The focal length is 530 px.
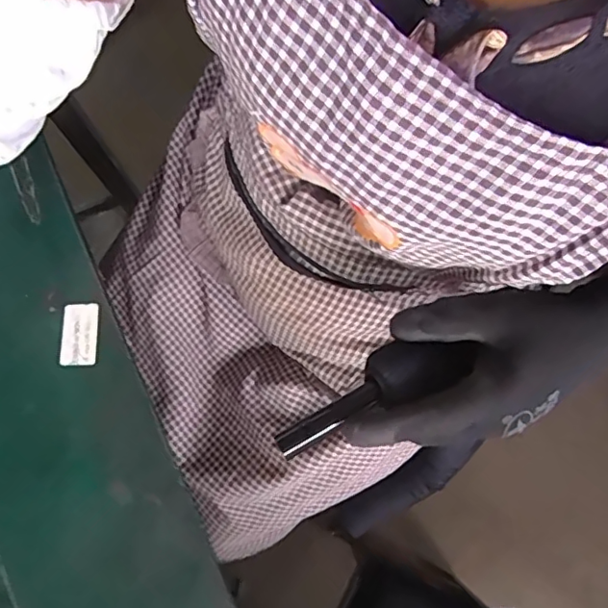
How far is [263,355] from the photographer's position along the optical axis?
1.798ft

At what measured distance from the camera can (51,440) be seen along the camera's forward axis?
366 mm

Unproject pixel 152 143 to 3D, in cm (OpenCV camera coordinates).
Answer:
(-31.7, -33.5, 111.7)

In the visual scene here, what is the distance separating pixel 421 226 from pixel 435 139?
4.7 centimetres

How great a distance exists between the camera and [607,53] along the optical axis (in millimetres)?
199

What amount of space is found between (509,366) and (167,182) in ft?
1.28

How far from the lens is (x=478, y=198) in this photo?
0.760 ft

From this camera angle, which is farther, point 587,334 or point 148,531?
point 148,531

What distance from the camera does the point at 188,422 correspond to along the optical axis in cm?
54.5

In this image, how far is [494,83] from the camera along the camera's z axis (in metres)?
0.21

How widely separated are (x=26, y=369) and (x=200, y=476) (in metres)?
0.21

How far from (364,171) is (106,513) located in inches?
10.93

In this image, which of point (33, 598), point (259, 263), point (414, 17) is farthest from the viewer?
point (259, 263)

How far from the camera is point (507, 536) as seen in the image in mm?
1028

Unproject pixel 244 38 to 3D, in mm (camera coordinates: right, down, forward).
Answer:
(-26, -118, 237)

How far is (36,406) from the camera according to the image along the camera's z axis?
0.37 metres

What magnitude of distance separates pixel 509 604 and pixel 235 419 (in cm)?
76.9

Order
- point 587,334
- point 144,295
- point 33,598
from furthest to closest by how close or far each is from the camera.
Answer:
point 144,295
point 33,598
point 587,334

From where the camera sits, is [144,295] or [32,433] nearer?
[32,433]

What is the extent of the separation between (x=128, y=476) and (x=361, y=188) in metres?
0.25

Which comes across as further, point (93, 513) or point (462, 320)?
point (93, 513)

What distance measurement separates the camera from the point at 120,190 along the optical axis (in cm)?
110.2

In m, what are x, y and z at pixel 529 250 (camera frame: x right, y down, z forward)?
(0.106, -0.025, 0.250)
